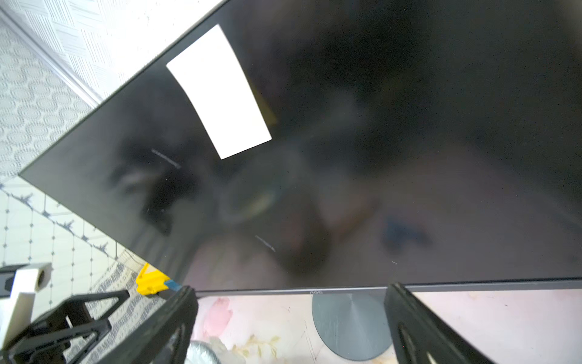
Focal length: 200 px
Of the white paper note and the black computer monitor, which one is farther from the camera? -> The black computer monitor
